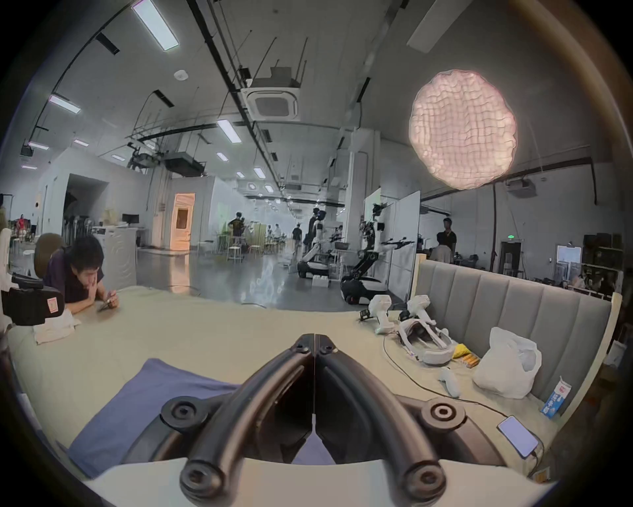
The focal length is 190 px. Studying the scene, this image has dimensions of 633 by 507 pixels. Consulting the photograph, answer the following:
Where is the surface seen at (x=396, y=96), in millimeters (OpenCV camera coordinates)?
(2026, -3983, 3355)

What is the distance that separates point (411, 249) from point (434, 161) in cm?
175.0

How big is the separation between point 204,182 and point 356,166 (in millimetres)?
5581

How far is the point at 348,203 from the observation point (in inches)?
232.98

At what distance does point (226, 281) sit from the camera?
3188mm

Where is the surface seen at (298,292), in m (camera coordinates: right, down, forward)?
(-0.305, 0.651, 3.130)

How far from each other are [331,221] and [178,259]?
17.689 feet

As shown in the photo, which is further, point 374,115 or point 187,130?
point 374,115

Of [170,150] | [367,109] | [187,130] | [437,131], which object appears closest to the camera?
[437,131]

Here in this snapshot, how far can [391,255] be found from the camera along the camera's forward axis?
3.398 meters

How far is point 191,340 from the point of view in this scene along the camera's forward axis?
1.805ft

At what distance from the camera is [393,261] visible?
3.306 metres

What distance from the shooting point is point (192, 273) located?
3313mm

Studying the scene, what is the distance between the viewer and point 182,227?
6066 mm

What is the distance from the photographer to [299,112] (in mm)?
2893

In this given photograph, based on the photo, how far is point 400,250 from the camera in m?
3.042

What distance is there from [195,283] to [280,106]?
3.454 meters

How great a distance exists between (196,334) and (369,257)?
2460mm

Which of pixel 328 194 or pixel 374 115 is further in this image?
pixel 328 194

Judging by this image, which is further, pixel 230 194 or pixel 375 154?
pixel 230 194

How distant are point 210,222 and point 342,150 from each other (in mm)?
5506

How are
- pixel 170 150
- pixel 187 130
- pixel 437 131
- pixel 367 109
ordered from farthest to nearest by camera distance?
pixel 170 150, pixel 367 109, pixel 187 130, pixel 437 131

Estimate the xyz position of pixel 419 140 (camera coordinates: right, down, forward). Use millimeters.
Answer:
(781, -859, 1112)
